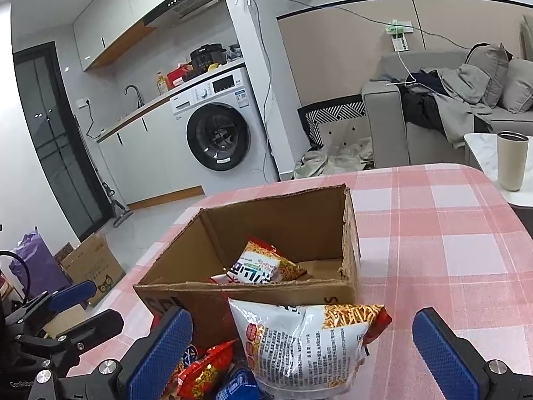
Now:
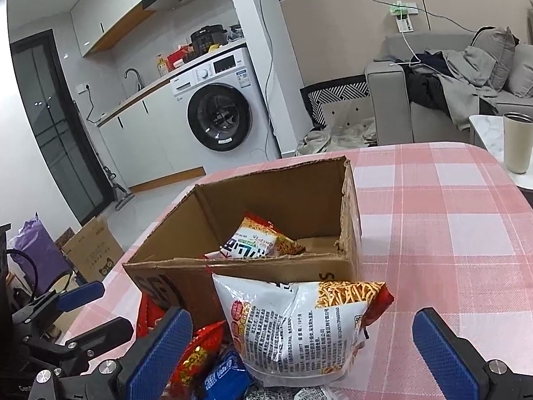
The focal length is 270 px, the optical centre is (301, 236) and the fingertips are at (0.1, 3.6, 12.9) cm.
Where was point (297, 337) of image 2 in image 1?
[306, 354]
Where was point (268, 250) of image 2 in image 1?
[272, 274]
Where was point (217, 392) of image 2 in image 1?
out of view
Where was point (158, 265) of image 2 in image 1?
[170, 288]
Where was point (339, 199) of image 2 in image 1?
[340, 227]
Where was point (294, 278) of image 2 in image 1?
[300, 301]
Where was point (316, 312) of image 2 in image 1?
[323, 332]
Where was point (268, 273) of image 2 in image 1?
[276, 297]
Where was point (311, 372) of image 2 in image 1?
[318, 386]
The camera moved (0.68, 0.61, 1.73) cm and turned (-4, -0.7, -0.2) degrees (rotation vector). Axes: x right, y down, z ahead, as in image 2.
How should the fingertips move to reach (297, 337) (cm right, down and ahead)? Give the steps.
In image 1: (306, 354)
Lens distortion: too large to triangulate
Depth ≈ 14.3 cm
Right of the camera ≈ -0.3 cm
Down from the camera ≈ 5.6 cm
From the fingertips = (right, down, depth) − fingertips = (-0.3, 5.6, 14.3) − (0.1, 3.6, 12.9) = (-0.4, 2.0, 1.4) cm
Would closing now pinch that exact spot? no
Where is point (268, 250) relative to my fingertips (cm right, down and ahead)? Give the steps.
In image 1: (272, 274)
Lens distortion: small
Corrected for the turn = (272, 274) rotated by (4, 0.7, 0.2) degrees = (275, 255)
Shift in x = 275 − 268 = 7 px, too small to triangulate
Depth ≈ 29.7 cm
Right of the camera = (x − centre x) × depth ÷ focal length = (268 − 301) × 29.7 ÷ 270 = -3.6 cm
Down from the camera = (y − centre y) × depth ÷ focal length = (250 − 236) × 29.7 ÷ 270 = 1.5 cm
From the fingertips = (right, down, depth) − fingertips = (-3.6, 1.5, 29.7) − (0.1, 3.6, 12.9) = (-3.7, -2.1, 16.8) cm
Would closing now pinch that exact spot? no
